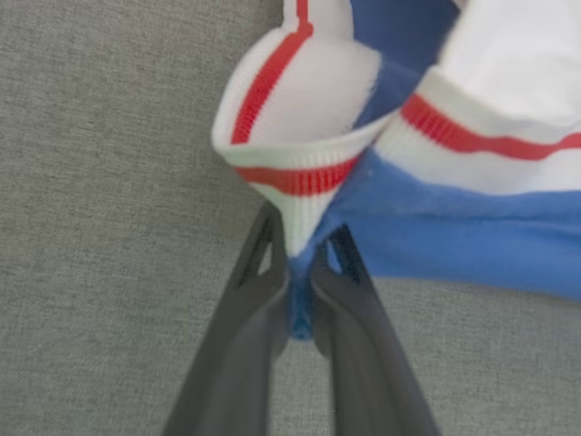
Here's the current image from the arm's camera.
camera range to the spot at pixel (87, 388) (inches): 6.1
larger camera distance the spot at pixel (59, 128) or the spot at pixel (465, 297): spot at pixel (465, 297)
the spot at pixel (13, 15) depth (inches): 6.2
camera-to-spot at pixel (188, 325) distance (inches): 6.5
